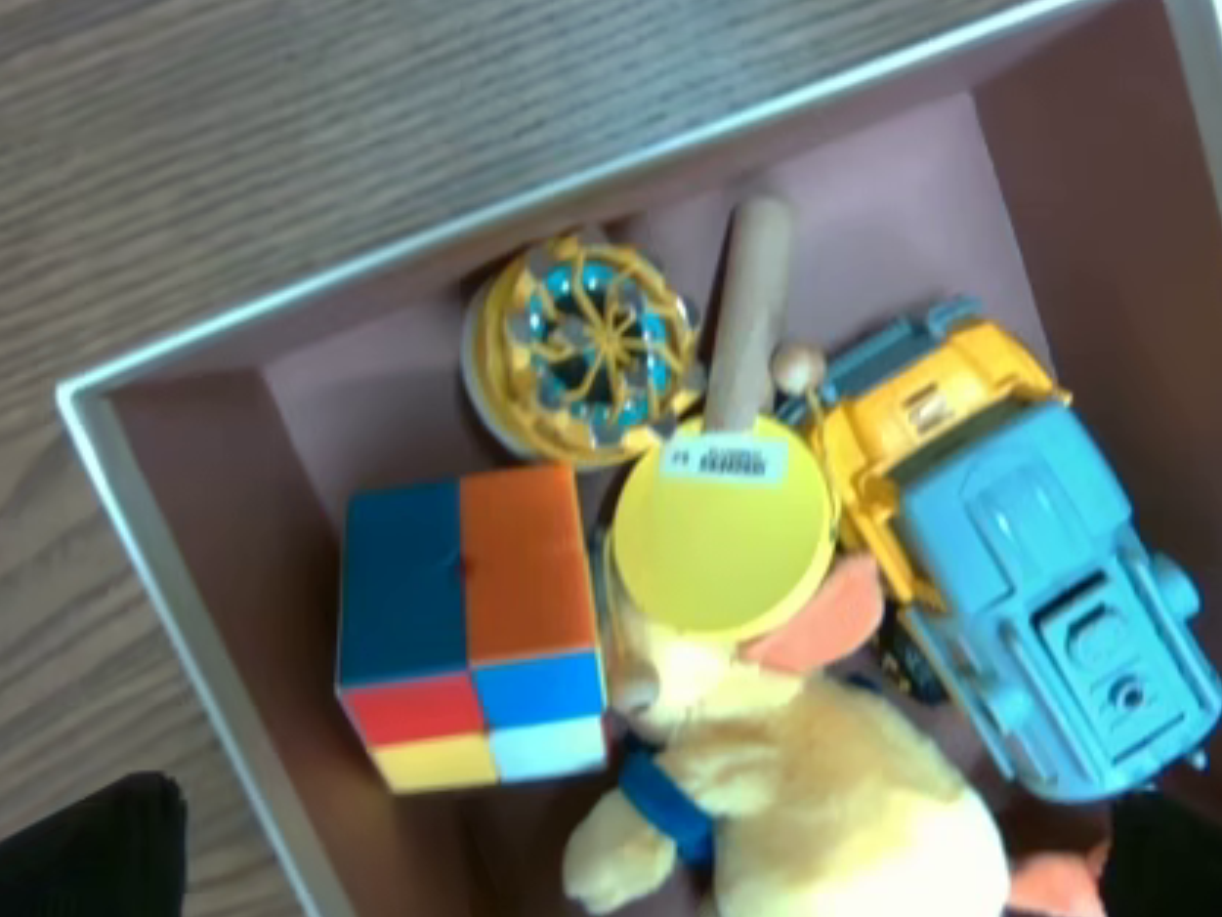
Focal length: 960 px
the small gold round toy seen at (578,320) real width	48 millimeters
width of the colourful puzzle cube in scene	48 millimeters
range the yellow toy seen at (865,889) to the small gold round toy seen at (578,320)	129 millimeters
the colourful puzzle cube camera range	177 millimeters
